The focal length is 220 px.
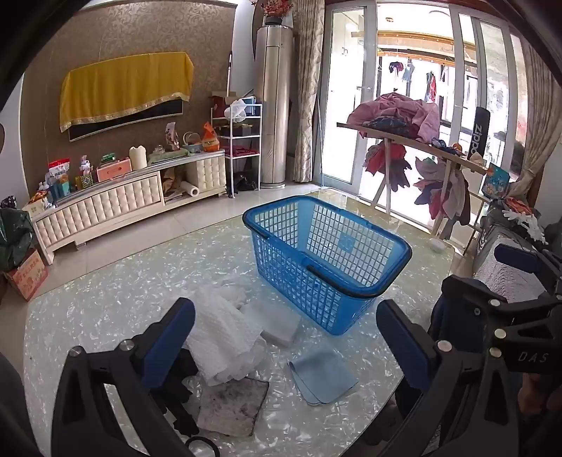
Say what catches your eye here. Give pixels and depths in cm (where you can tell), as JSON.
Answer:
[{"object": "desk", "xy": [116, 302], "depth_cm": 29.1}, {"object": "blue basket", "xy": [326, 267]}]

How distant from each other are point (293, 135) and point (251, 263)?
1787 millimetres

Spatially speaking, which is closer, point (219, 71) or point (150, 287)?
point (150, 287)

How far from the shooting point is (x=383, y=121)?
24.96 inches

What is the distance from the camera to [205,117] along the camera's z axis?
1.53 metres

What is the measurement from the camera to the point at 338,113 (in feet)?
5.68

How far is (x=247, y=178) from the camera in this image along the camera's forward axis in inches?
72.01

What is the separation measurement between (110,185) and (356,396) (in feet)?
4.98

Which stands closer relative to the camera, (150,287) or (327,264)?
(150,287)

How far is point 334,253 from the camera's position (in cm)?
40.8

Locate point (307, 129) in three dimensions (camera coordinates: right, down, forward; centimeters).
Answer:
(21.5, -96.8, 178.2)

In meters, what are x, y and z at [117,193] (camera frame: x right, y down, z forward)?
(-1.076, -0.275, 1.065)

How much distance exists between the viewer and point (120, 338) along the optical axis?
236 millimetres

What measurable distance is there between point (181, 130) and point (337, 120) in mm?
1382

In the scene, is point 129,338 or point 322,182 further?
point 322,182

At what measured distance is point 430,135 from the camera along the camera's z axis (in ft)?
1.73

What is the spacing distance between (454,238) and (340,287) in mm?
1678

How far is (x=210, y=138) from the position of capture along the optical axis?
1413mm
